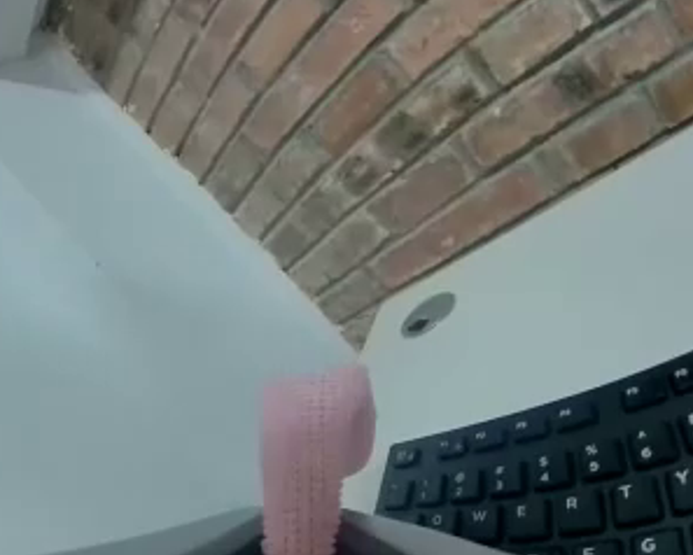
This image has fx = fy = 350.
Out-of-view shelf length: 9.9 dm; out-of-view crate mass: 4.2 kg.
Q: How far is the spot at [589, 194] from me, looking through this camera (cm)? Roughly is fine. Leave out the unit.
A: 32
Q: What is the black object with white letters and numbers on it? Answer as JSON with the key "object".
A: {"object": "keyboard"}
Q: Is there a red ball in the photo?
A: No, there is no red ball in the photo.
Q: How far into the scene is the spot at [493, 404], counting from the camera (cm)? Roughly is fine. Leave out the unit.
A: 21
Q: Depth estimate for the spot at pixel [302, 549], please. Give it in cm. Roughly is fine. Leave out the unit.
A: 7
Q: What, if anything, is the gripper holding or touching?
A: The gripper appears to be holding a pink, textured strip of material that curls over at the top.
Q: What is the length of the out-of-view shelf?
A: The out-of-view shelf is 9.9 dm long.
